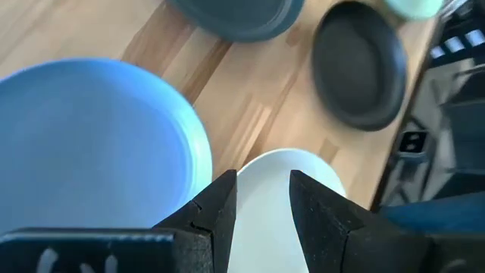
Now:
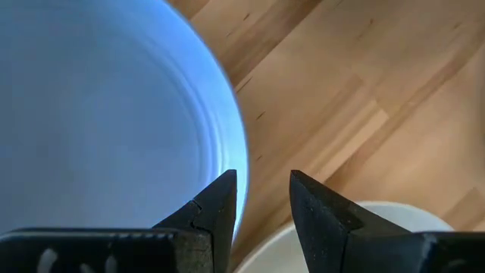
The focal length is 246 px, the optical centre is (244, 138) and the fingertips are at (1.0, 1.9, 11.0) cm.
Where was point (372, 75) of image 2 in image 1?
[256, 91]
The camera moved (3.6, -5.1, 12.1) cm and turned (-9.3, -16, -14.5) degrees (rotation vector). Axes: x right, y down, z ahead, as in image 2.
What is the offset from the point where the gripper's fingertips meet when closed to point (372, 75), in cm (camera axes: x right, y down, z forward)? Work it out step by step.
In image 1: (256, 91)
Lens distortion: small
With the camera's turn undone = (256, 91) rotated by (9.3, 16, 14.5) degrees = (348, 58)
Parallax in x = 348 - 372 = -24 px
Pixels from centre = 348 - 244 = 104 px
Depth = (focal length * move right - pixels from centre * move ahead) / parallax = (246 * 3.6 - 104 * 12.1) / (-24) = (885.6 - 1258.4) / (-24) = -372.8 / (-24) = 15.5 cm
Right of the camera = (x - centre x) * depth / focal length = (372 - 244) * 15.5 / 246 = 8.1 cm
Down from the camera = (y - centre y) * depth / focal length = (75 - 138) * 15.5 / 246 = -4.0 cm
From the fingertips = (right, down, depth) - fingertips = (8.1, -4.0, 15.5) - (1.0, 1.9, 11.0) = (7.1, -5.9, 4.5) cm
Between the fingers? no
